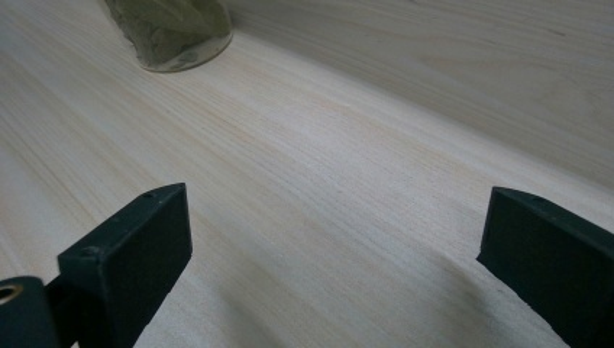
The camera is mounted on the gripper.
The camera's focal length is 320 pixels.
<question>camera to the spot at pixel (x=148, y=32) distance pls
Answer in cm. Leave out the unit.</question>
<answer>16.7</answer>
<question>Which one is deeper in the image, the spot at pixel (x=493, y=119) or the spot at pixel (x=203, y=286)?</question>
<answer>spot at pixel (x=493, y=119)</answer>
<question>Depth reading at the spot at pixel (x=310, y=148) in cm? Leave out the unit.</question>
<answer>14.1</answer>
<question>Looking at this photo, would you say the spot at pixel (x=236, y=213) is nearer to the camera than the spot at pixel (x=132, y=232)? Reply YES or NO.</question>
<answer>NO</answer>
